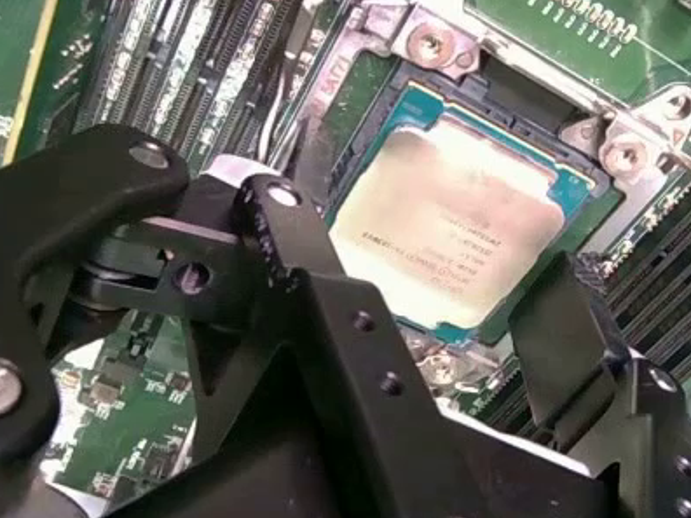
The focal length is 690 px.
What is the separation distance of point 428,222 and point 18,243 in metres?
0.086

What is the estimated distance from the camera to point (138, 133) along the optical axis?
10.9cm

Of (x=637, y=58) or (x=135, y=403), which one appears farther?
(x=135, y=403)

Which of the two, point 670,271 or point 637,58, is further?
point 670,271

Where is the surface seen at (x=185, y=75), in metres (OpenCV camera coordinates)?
(-0.031, -0.036, 0.137)

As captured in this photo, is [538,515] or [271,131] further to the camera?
[271,131]

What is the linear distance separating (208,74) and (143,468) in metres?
0.131

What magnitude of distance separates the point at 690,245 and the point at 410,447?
11.2 centimetres

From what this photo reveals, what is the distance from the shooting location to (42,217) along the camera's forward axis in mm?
85

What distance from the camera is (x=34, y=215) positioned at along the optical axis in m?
0.084

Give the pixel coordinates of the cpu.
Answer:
(456, 215)

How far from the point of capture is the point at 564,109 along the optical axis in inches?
5.40

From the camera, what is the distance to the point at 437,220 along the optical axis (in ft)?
0.476

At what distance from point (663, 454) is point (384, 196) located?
2.91 inches

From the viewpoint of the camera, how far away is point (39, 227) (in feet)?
0.272

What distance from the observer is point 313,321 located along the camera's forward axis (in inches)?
3.29

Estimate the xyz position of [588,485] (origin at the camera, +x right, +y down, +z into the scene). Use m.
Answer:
(0.031, 0.029, 0.087)

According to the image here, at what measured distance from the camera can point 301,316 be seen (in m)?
0.087
